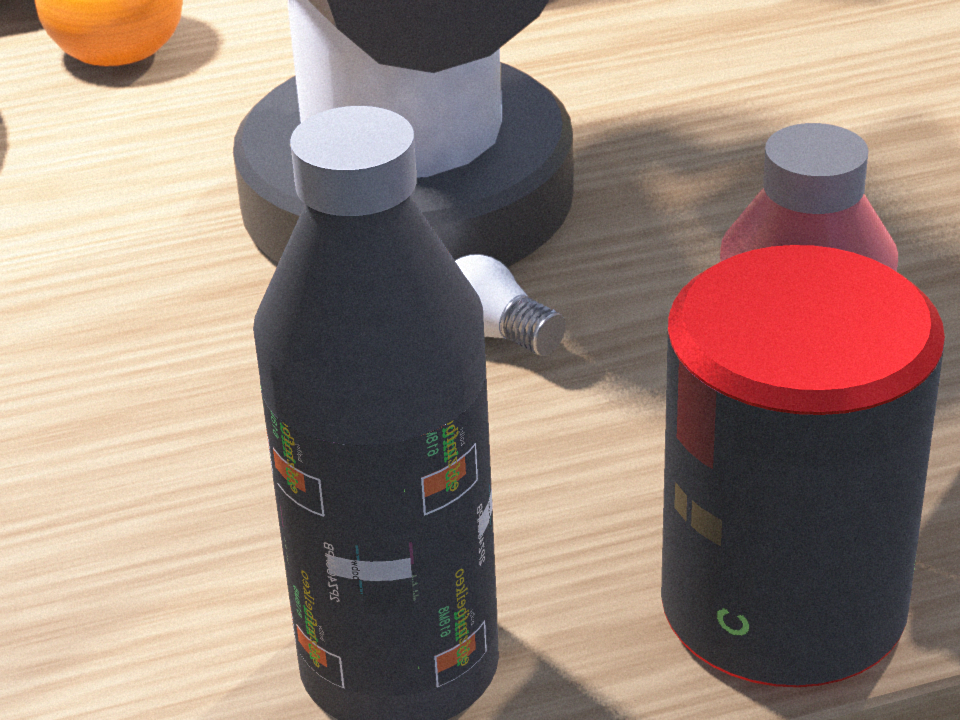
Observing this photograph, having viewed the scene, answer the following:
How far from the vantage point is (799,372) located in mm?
508

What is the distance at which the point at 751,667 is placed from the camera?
562 millimetres

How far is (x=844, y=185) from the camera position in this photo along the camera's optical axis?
56.9 centimetres

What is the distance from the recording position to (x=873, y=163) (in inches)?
31.17

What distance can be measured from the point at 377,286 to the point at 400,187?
0.083 feet

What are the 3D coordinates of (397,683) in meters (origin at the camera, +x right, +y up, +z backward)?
(-0.023, -0.091, -0.549)

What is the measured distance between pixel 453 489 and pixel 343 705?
0.278ft

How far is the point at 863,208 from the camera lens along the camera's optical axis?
58.2 centimetres

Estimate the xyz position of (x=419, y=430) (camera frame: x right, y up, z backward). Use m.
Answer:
(-0.015, -0.018, -0.497)

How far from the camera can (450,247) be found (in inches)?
28.31

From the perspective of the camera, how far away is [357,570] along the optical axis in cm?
52.3

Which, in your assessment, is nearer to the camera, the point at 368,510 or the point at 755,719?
the point at 368,510

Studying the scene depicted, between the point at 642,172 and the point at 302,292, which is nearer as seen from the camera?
the point at 302,292

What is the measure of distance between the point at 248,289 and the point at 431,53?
0.12 m

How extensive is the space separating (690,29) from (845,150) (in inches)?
12.75

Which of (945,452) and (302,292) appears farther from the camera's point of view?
(945,452)

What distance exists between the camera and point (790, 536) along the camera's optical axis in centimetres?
52.8
